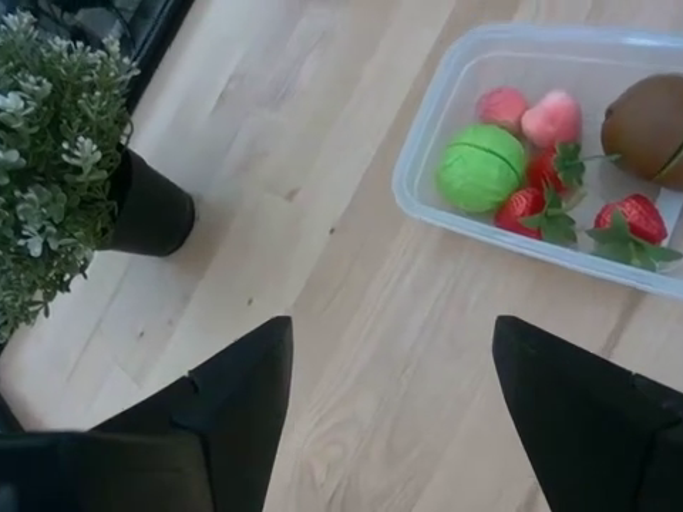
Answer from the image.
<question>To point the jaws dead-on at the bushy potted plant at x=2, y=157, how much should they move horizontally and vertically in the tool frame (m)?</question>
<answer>left 0.197 metres; up 0.025 metres</answer>
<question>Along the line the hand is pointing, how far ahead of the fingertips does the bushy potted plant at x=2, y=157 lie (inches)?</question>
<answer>~5.8 inches</answer>
